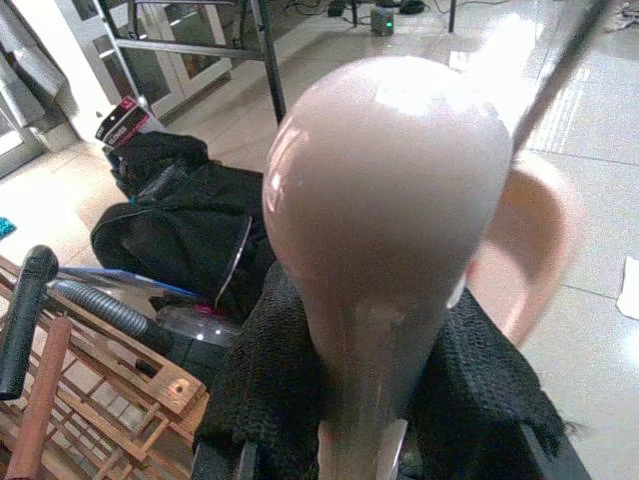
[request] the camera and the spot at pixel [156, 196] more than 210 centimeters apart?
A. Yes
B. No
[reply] B
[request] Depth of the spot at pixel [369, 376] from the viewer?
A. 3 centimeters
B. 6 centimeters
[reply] B
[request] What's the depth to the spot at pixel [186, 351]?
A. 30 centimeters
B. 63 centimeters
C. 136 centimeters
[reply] B
